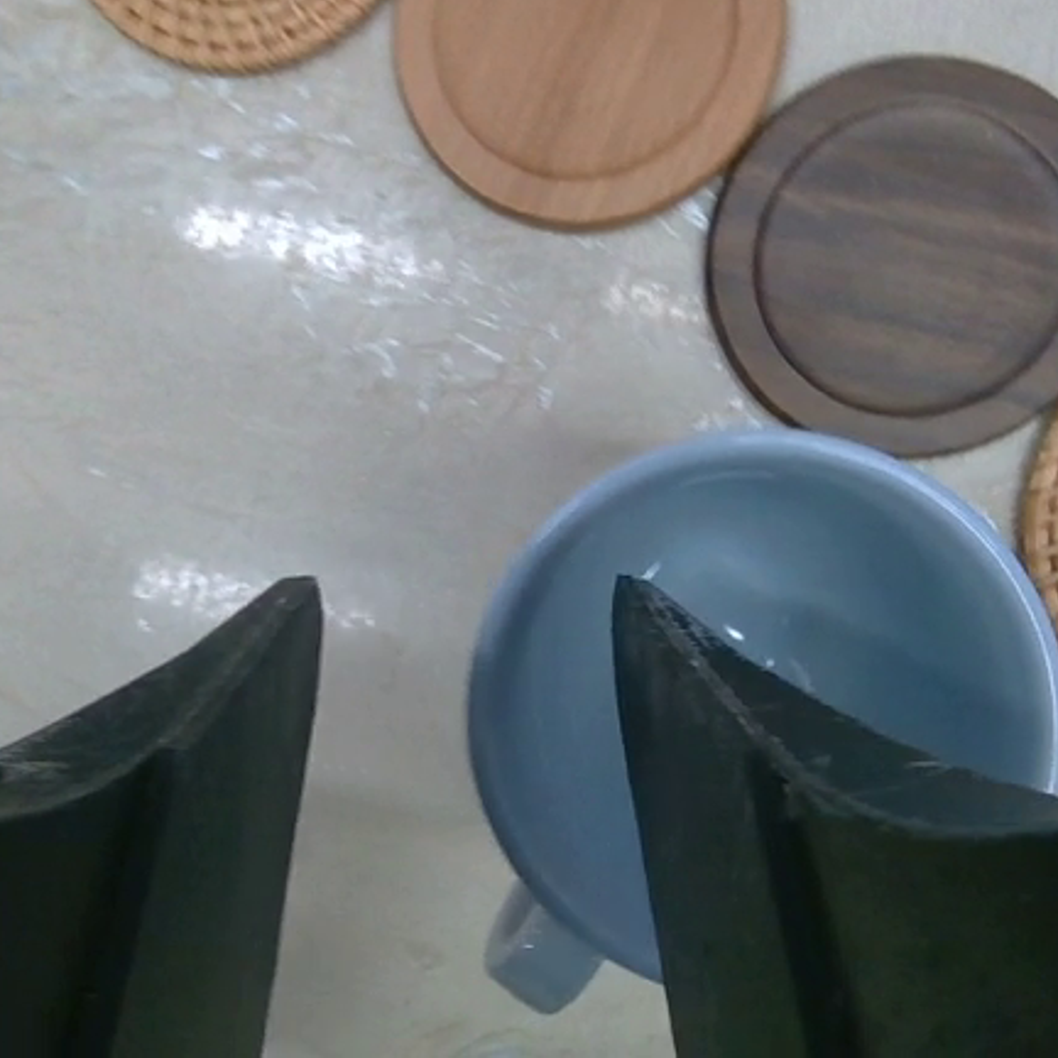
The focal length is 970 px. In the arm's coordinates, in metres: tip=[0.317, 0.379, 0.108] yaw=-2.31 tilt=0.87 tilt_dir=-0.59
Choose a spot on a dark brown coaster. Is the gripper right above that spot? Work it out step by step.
Dark brown coaster: at (919, 248)
Where the gripper would land: (529, 550)
Offset right in the picture ≈ 0.089 m
Offset up in the picture ≈ 0.070 m
Picture right, in the arm's axes = (cos(yaw), sin(yaw)) = (cos(-2.31), sin(-2.31)) = (-0.674, -0.739)
Picture up, in the arm's axes = (-sin(yaw), cos(yaw)) = (0.739, -0.674)
Move = offset right × picture right + offset up × picture up = 0.089 × (-0.674, -0.739) + 0.070 × (0.739, -0.674) = (-0.008, -0.113) m
New position = tip + move = (0.317, 0.379) + (-0.008, -0.113) = (0.309, 0.266) m
Length of the move = √((-0.008)² + (-0.113)²) = 0.113 m
Lined up (within 0.02 m)? 0.113 ≥ 0.02, so no
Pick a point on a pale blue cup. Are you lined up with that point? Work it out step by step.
Pale blue cup: at (814, 549)
Where the gripper would land: (529, 550)
Offset right in the picture ≈ 0.056 m
Offset up in the picture ≈ 0.007 m
Picture right, in the arm's axes = (cos(yaw), sin(yaw)) = (cos(-2.31), sin(-2.31)) = (-0.674, -0.739)
Picture up, in the arm's axes = (-sin(yaw), cos(yaw)) = (0.739, -0.674)
Move = offset right × picture right + offset up × picture up = 0.056 × (-0.674, -0.739) + 0.007 × (0.739, -0.674) = (-0.033, -0.046) m
New position = tip + move = (0.317, 0.379) + (-0.033, -0.046) = (0.284, 0.333) m
Length of the move = √((-0.033)² + (-0.046)²) = 0.057 m
Lined up (within 0.02 m)? 0.057 ≥ 0.02, so no
